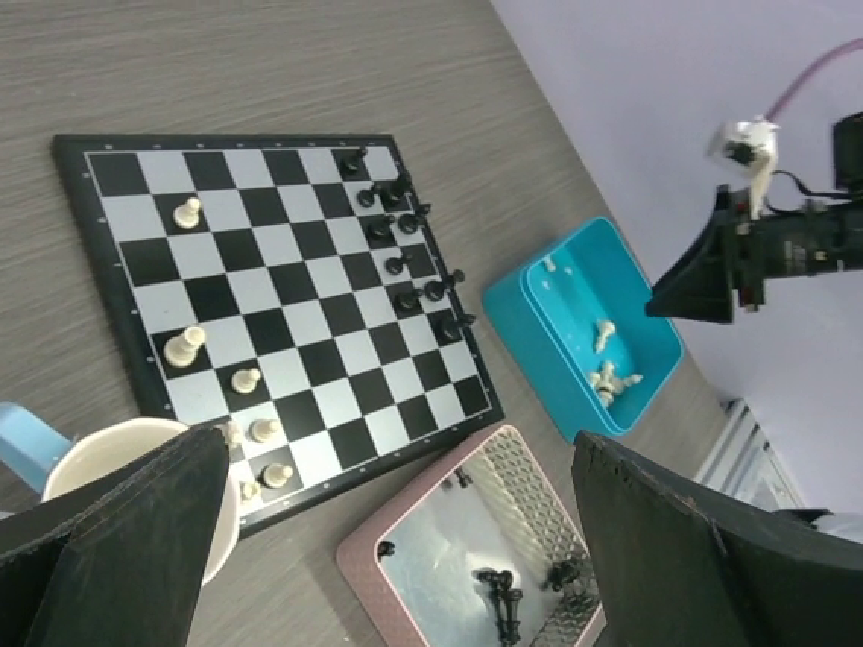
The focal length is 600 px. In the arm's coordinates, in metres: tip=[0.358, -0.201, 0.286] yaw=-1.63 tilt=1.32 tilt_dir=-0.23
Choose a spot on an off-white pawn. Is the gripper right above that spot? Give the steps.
Off-white pawn: at (277, 476)
Spot straight below the gripper: (156, 539)
Error right in the image ≈ 0.064 m
Error up in the image ≈ 0.042 m
Image right, in the arm's axes = (cos(yaw), sin(yaw)) = (cos(-1.63), sin(-1.63)) = (-0.059, -0.998)
Image up, in the arm's axes = (-sin(yaw), cos(yaw)) = (0.998, -0.059)
Move = error right × image right + error up × image up = 0.064 × (-0.059, -0.998) + 0.042 × (0.998, -0.059) = (0.038, -0.066) m
New position = tip + move = (0.358, -0.201) + (0.038, -0.066) = (0.396, -0.267) m
Length of the move = √(0.038² + (-0.066)²) = 0.076 m
Lined up (within 0.02 m)? 0.076 ≥ 0.02, so no
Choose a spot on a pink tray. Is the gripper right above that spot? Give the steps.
Pink tray: at (499, 518)
Spot straight below the gripper: (156, 539)
Error right in the image ≈ 0.275 m
Error up in the image ≈ 0.033 m
Image right, in the arm's axes = (cos(yaw), sin(yaw)) = (cos(-1.63), sin(-1.63)) = (-0.059, -0.998)
Image up, in the arm's axes = (-sin(yaw), cos(yaw)) = (0.998, -0.059)
Move = error right × image right + error up × image up = 0.275 × (-0.059, -0.998) + 0.033 × (0.998, -0.059) = (0.017, -0.276) m
New position = tip + move = (0.358, -0.201) + (0.017, -0.276) = (0.375, -0.477) m
Length of the move = √(0.017² + (-0.276)²) = 0.277 m
Lined up (within 0.02 m)? 0.277 ≥ 0.02, so no
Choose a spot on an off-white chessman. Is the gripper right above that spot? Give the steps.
Off-white chessman: at (183, 348)
Spot straight below the gripper: (156, 539)
Error right in the image ≈ -0.009 m (measured parallel to the ground, though from here the point appears right of the landing spot)
Error up in the image ≈ 0.110 m
Image right, in the arm's axes = (cos(yaw), sin(yaw)) = (cos(-1.63), sin(-1.63)) = (-0.059, -0.998)
Image up, in the arm's axes = (-sin(yaw), cos(yaw)) = (0.998, -0.059)
Move = error right × image right + error up × image up = -0.009 × (-0.059, -0.998) + 0.110 × (0.998, -0.059) = (0.110, 0.002) m
New position = tip + move = (0.358, -0.201) + (0.110, 0.002) = (0.468, -0.199) m
Length of the move = √(0.110² + 0.002²) = 0.110 m
Lined up (within 0.02 m)? 0.110 ≥ 0.02, so no
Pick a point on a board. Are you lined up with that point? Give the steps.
Board: at (280, 272)
Spot straight below the gripper: (156, 539)
Error right in the image ≈ 0.055 m
Error up in the image ≈ 0.192 m
Image right, in the arm's axes = (cos(yaw), sin(yaw)) = (cos(-1.63), sin(-1.63)) = (-0.059, -0.998)
Image up, in the arm's axes = (-sin(yaw), cos(yaw)) = (0.998, -0.059)
Move = error right × image right + error up × image up = 0.055 × (-0.059, -0.998) + 0.192 × (0.998, -0.059) = (0.188, -0.066) m
New position = tip + move = (0.358, -0.201) + (0.188, -0.066) = (0.546, -0.267) m
Length of the move = √(0.188² + (-0.066)²) = 0.199 m
Lined up (within 0.02 m)? 0.199 ≥ 0.02, so no
